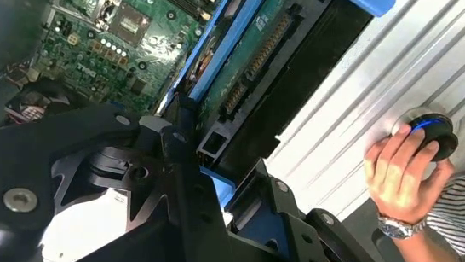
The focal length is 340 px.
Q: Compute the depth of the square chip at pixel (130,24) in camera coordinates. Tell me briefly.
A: 41.7 centimetres or so.
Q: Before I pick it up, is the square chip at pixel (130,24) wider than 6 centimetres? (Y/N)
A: N
